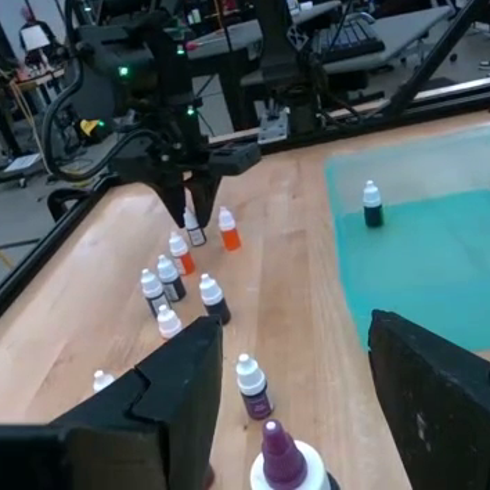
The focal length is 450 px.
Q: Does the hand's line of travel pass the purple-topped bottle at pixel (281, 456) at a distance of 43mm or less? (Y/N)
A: N
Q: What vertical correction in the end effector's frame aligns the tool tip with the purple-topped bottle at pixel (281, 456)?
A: down: 58mm
